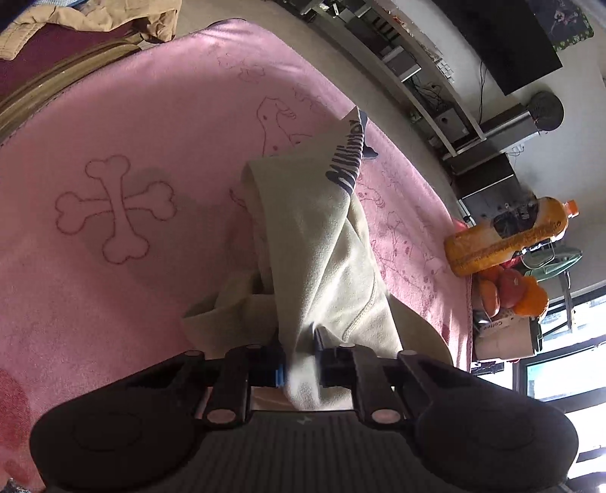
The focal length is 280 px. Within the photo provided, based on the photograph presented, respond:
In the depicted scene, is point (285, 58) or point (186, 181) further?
point (285, 58)

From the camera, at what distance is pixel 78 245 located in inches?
5.60

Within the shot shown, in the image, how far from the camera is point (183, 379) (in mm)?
75

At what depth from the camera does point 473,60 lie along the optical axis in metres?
1.49

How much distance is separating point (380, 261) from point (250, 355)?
28.1cm

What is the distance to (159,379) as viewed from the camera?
77mm

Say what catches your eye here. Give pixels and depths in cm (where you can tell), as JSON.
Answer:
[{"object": "pink blanket", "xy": [152, 114], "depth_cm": 20.4}, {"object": "cream garment", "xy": [322, 243]}]

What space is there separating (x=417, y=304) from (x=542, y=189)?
9.490 ft

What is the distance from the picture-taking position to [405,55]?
1.53m

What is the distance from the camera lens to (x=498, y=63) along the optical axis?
1.37 metres

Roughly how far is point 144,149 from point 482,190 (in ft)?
8.09

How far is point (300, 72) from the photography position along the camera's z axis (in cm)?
38.8

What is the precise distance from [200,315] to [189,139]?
163 mm

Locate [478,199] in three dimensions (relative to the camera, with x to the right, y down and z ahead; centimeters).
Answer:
(148.5, -58.4, 205.3)

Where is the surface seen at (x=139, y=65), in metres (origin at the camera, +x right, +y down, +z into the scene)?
(-0.179, -0.218, 0.205)

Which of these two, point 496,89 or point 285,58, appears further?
point 496,89

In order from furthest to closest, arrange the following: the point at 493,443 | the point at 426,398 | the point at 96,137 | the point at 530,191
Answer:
the point at 530,191, the point at 96,137, the point at 426,398, the point at 493,443

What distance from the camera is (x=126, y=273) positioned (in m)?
0.16
